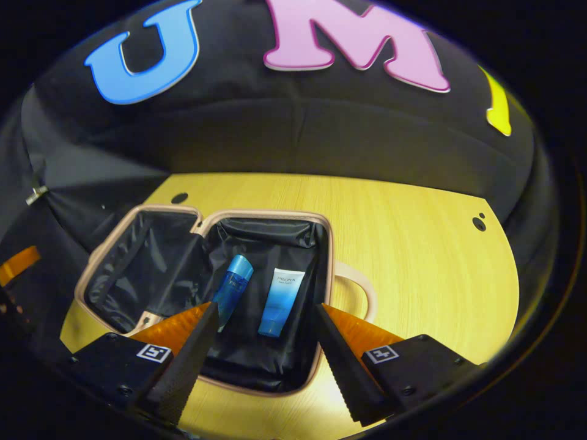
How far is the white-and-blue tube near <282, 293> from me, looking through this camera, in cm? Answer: around 28.0 centimeters
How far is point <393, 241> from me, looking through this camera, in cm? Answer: around 37.3 centimeters
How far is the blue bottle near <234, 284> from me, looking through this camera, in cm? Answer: around 28.4 centimeters
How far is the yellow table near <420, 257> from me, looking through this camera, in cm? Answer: around 33.7 centimeters
